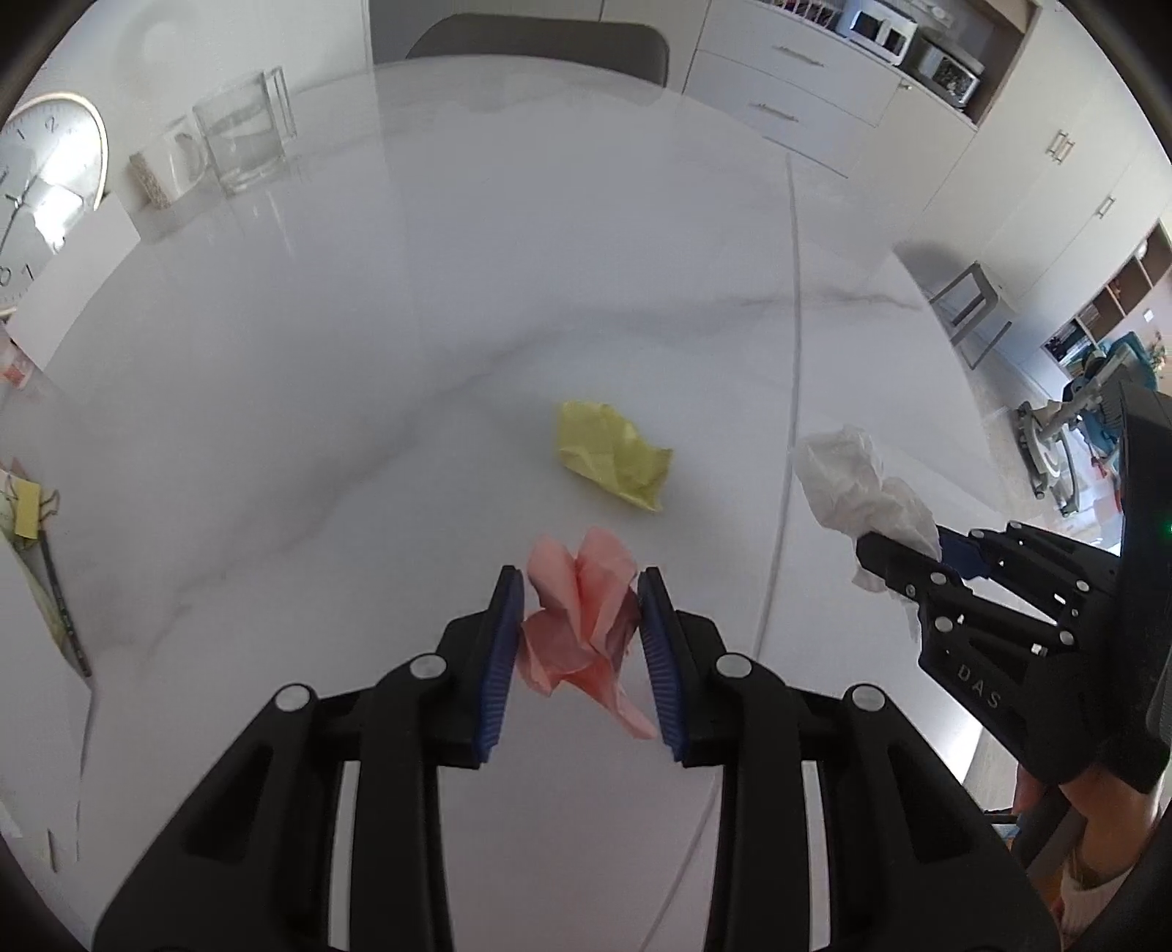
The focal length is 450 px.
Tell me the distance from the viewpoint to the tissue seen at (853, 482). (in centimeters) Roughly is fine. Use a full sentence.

Seen from the camera, the tissue seen at (853, 482) lies at a depth of 15 centimeters.

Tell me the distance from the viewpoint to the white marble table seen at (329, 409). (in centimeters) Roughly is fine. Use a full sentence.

Seen from the camera, the white marble table seen at (329, 409) lies at a depth of 21 centimeters.

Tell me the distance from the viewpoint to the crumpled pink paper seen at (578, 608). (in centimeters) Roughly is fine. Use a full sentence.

Seen from the camera, the crumpled pink paper seen at (578, 608) lies at a depth of 11 centimeters.

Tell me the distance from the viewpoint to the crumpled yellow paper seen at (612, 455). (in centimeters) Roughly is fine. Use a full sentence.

Seen from the camera, the crumpled yellow paper seen at (612, 455) lies at a depth of 20 centimeters.

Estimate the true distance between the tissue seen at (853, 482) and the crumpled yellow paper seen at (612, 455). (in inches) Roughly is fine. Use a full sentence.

As the crow flies, the tissue seen at (853, 482) to the crumpled yellow paper seen at (612, 455) is 4 inches.

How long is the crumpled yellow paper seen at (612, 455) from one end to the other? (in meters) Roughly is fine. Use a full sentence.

Judging from the image, the crumpled yellow paper seen at (612, 455) is about 0.06 meters long.

